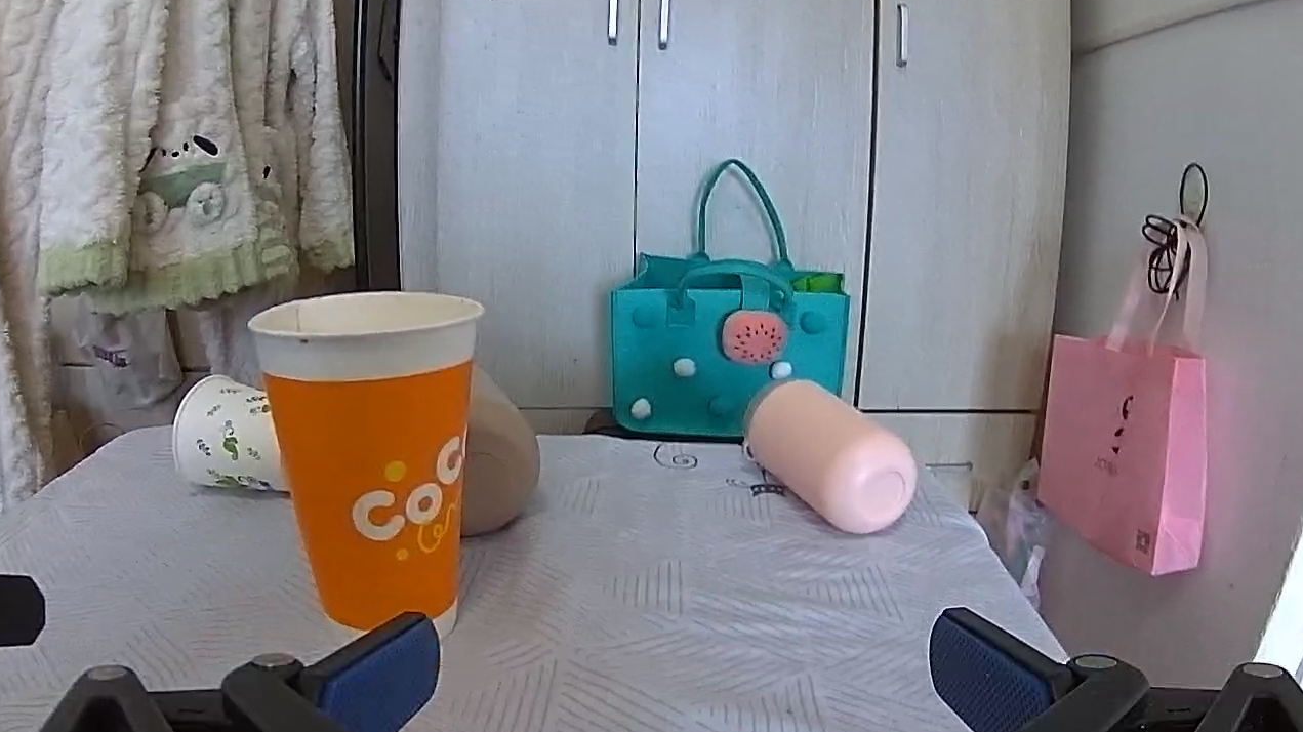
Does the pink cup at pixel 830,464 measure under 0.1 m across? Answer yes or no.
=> yes
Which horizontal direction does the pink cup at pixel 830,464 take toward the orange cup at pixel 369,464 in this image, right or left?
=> left
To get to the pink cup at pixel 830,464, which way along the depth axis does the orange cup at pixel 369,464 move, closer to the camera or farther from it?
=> farther
